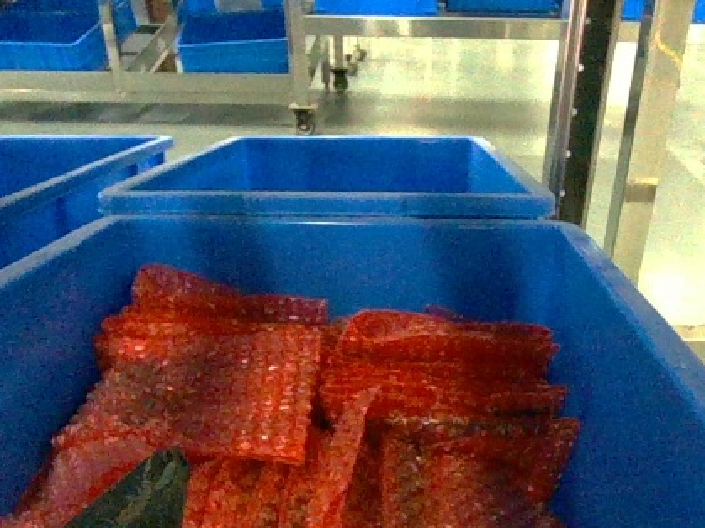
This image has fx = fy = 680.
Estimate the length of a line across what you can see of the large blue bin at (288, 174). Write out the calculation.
Actual size ≈ 34.9 cm
Opposite edges: (144, 173), (532, 177)
Size in pixels = √((532 − 144)² + (177 − 173)²) = 388 px
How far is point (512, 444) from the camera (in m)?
0.40
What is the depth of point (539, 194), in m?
0.54
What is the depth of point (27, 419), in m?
0.36
